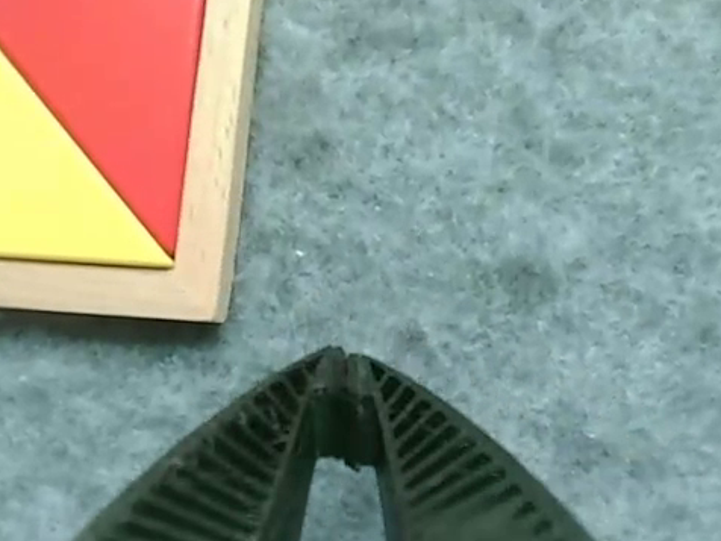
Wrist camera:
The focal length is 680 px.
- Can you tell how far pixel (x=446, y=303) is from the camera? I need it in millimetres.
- 139mm
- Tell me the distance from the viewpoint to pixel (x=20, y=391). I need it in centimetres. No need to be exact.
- 15cm
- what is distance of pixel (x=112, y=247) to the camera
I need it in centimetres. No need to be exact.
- 14cm
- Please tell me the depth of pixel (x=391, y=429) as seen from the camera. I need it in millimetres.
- 103mm
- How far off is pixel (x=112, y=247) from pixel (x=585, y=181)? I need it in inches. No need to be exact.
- 4in
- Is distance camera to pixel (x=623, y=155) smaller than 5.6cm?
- No
